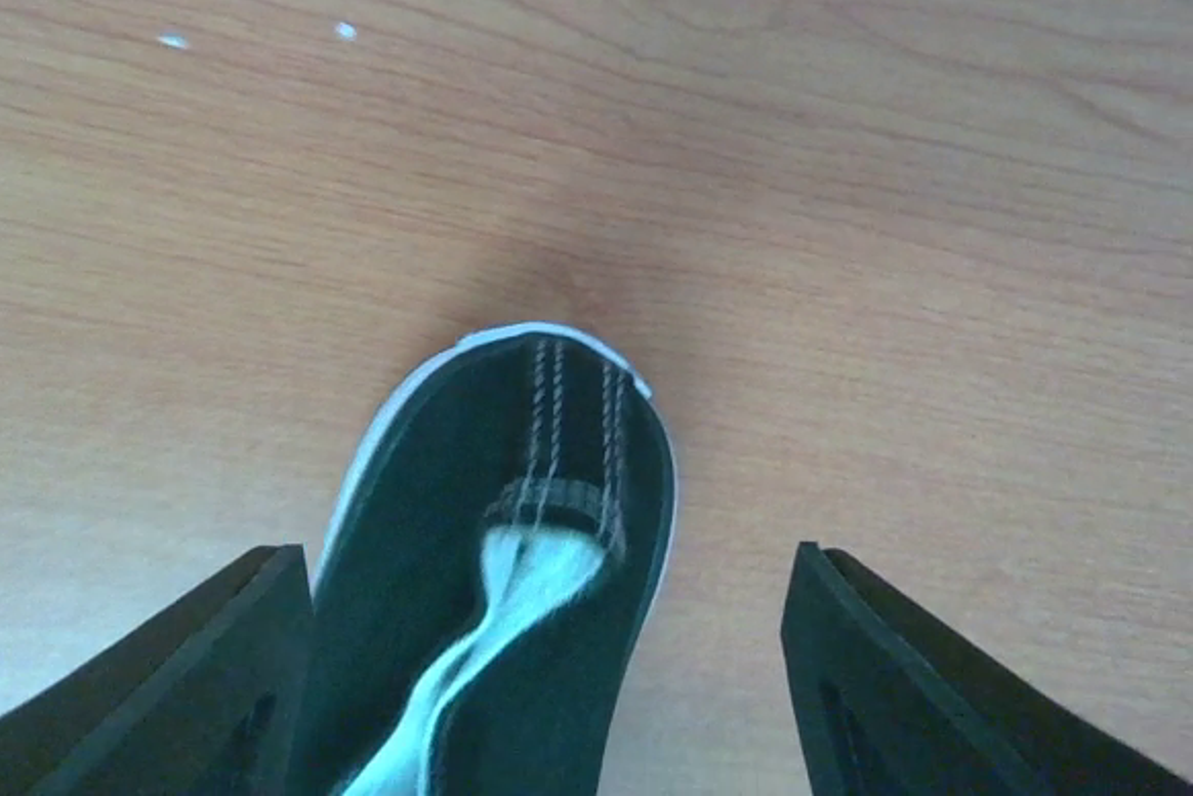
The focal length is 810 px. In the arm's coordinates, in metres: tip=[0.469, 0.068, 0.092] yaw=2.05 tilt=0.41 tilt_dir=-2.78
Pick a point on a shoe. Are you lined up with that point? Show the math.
Shoe: pixel (499, 544)
Where the gripper would land: (539, 517)
Error right in the picture: about -0.006 m
Error up in the picture: about -0.005 m
Picture right, in the arm's axes = (cos(yaw), sin(yaw)) = (cos(2.05), sin(2.05)) = (-0.461, 0.887)
Picture up, in the arm's axes = (-sin(yaw), cos(yaw)) = (-0.887, -0.461)
Move = error right * picture right + error up * picture up = -0.006 * (-0.461, 0.887) + (-0.005) * (-0.887, -0.461) = (0.007, -0.003) m
New position = tip + move = (0.469, 0.068) + (0.007, -0.003) = (0.476, 0.065) m
Distance to move = sqrt(0.007^2 + (-0.003)^2) = 0.008 m
Lined up (within 0.02 m)? 0.008 < 0.02, so yes
